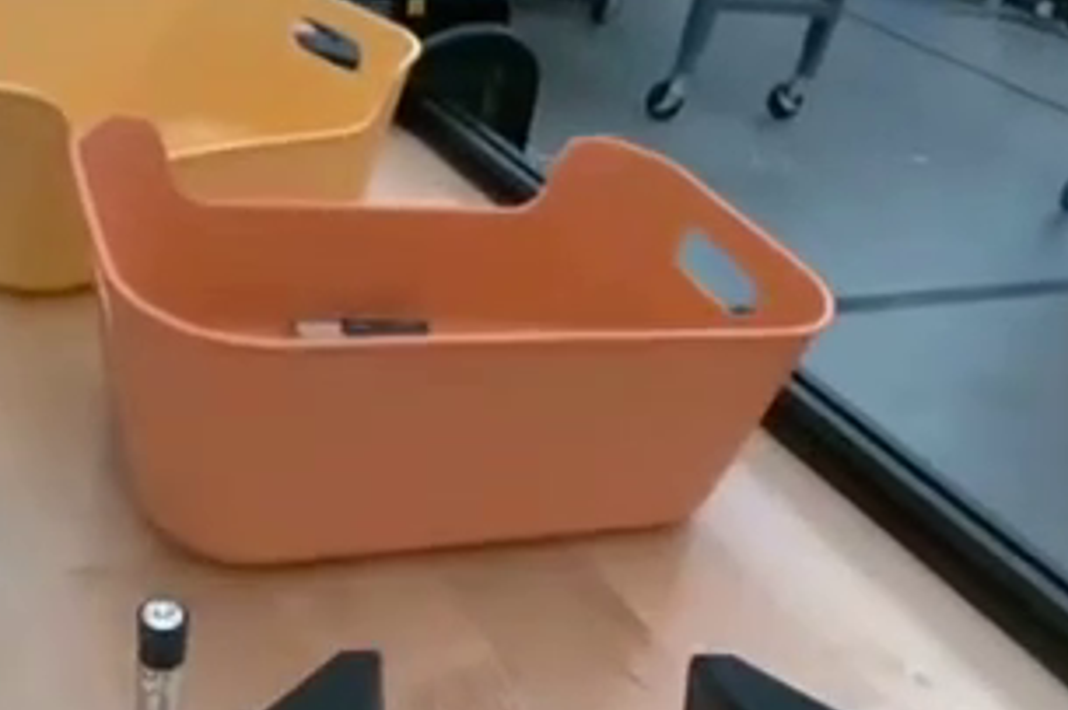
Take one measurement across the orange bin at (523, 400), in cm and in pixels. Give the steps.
True span ≈ 17.8 cm
Edges: (105, 337), (791, 367)
Span in pixels = √((791 − 105)² + (367 − 337)²) = 687 px
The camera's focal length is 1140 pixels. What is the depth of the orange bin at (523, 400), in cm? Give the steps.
Depth = focal length × true span / span in pixels = 1140 × 17.8 / 687 = 29.5 cm
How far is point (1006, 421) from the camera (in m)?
2.388
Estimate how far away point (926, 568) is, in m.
0.367
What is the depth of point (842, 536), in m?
0.373
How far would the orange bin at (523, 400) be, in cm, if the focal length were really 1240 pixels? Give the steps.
Depth = focal length × true span / span in pixels = 1240 × 17.8 / 687 = 32.1 cm
